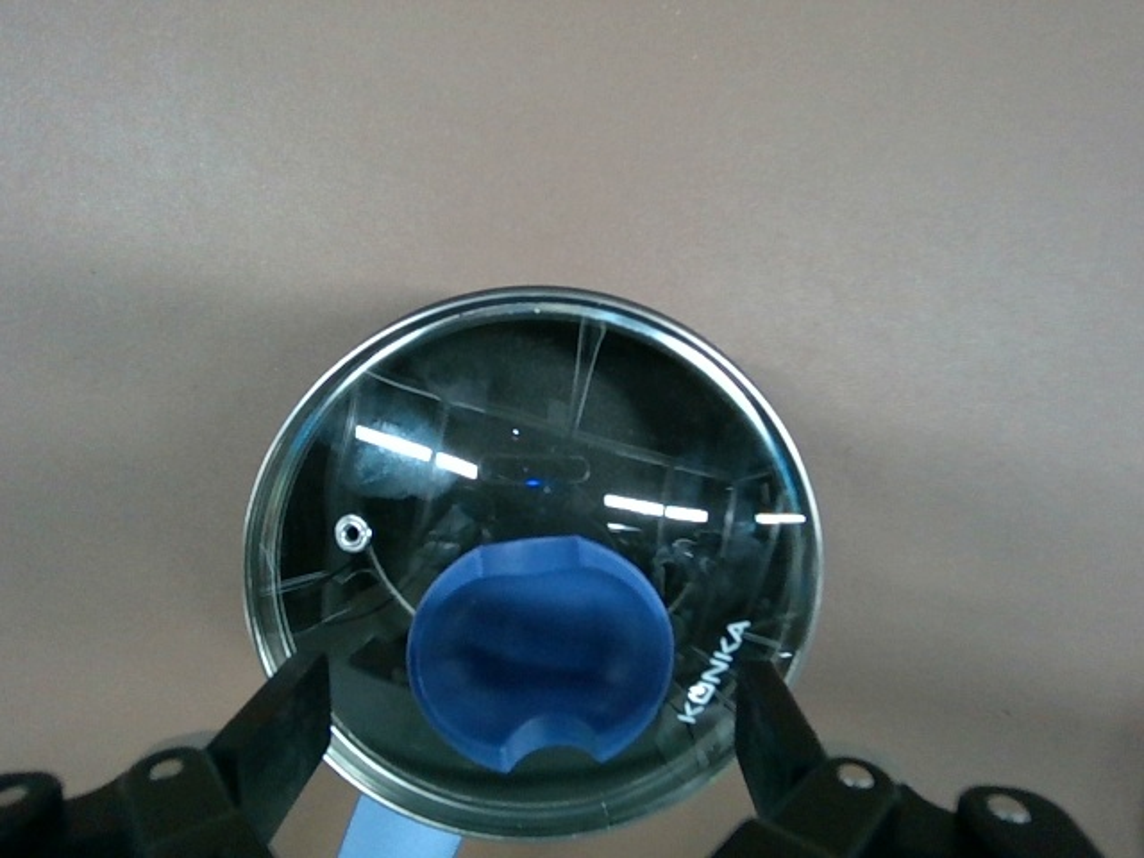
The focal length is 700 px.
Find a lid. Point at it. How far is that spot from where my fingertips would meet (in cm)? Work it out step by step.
Where the fingertips would meet: pixel (534, 698), depth ≈ 16.4 cm
Lid: pixel (533, 519), depth ≈ 22.3 cm
Ahead = object depth - fingertip depth = 22.3 - 16.4 = 5.9 cm
Right of the fingertips ≈ -0.4 cm
Down from the fingertips ≈ -3.6 cm
Straight-line distance = √(ahead² + right² + down²) = √(5.9² + (-0.4)² + (-3.6)²) = 6.9 cm
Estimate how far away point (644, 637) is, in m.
0.164
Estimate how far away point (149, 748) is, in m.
0.298
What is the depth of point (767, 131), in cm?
26.7
